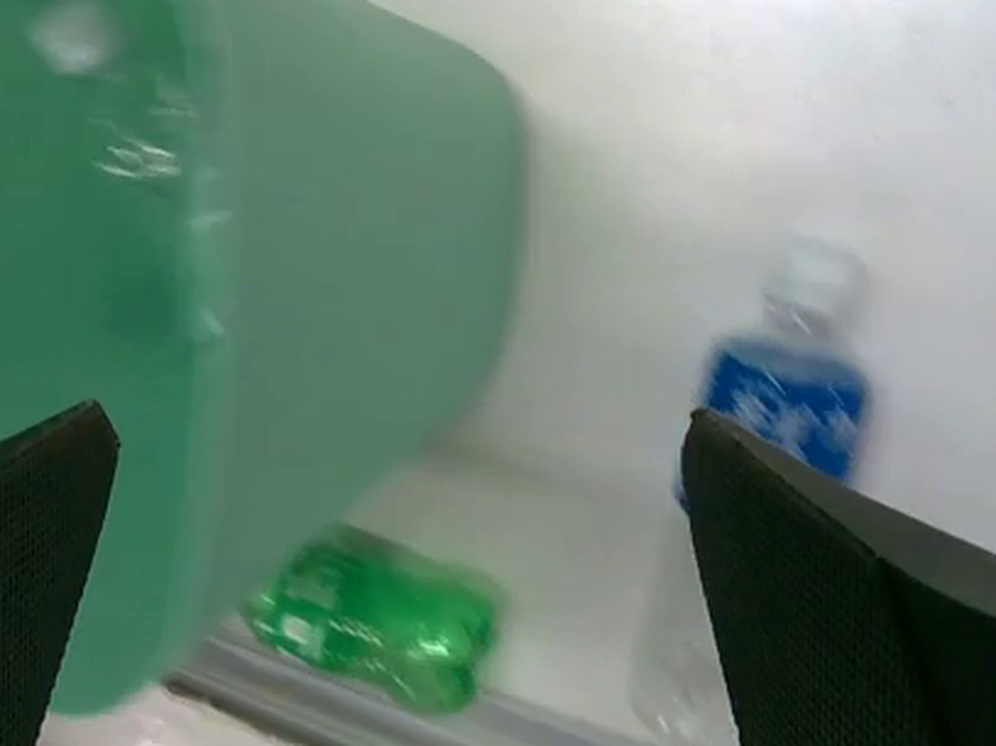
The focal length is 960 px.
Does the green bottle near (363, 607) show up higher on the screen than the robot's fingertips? No.
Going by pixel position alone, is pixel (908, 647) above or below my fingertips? Pixel (908, 647) appears below the fingertips in the 2D image.
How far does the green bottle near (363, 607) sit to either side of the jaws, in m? Should be 0.028 m to the left.
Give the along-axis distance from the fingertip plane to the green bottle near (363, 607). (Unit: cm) Roughly 9.6 cm.
